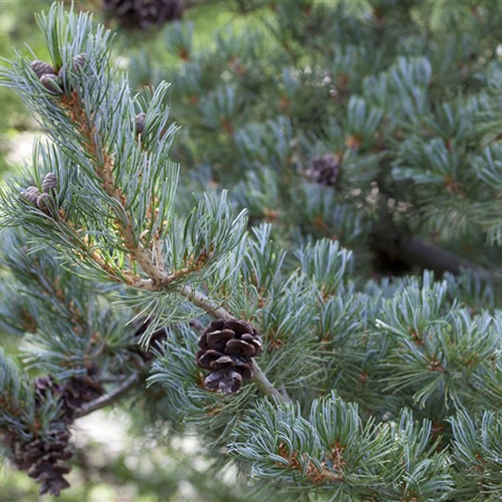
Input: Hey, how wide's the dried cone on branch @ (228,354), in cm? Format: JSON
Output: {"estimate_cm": 4.0}
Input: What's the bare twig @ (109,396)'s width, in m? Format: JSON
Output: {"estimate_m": 0.010}
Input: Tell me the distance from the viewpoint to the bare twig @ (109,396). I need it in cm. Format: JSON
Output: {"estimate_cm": 109.9}
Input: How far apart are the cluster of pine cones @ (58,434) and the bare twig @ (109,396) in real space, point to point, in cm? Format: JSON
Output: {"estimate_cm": 6.5}
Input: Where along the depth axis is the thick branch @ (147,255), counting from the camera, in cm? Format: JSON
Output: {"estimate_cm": 82.5}
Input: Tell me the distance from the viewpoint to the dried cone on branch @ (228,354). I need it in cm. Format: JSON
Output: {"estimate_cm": 85.9}
